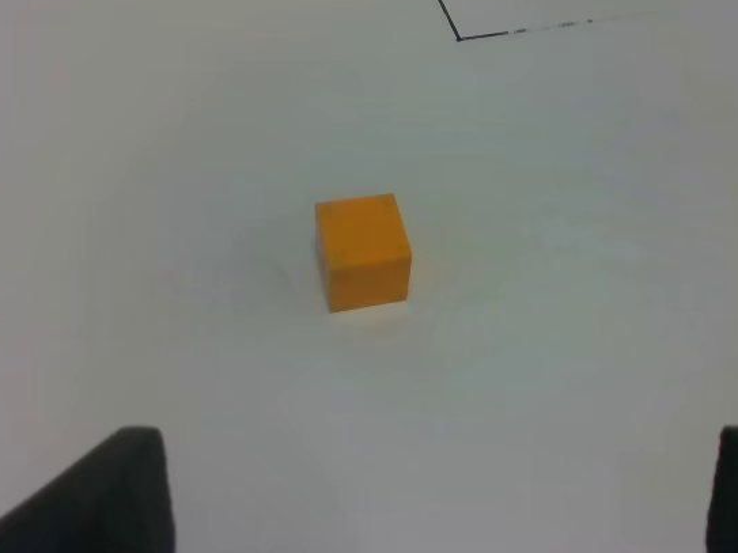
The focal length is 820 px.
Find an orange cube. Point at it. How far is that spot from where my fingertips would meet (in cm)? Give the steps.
Where the fingertips would meet: pixel (448, 454), depth ≈ 12.4 cm
Orange cube: pixel (362, 253), depth ≈ 38.1 cm
Forward = object depth - fingertip depth = 38.1 - 12.4 = 25.7 cm
Right of the fingertips ≈ -3.3 cm
Down from the fingertips ≈ -3.0 cm
Total distance = √(forward² + right² + down²) = √(25.7² + (-3.3)² + (-3.0)²) = 26.1 cm
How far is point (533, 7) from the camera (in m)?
0.556
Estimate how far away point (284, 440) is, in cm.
36.8
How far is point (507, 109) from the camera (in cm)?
49.9
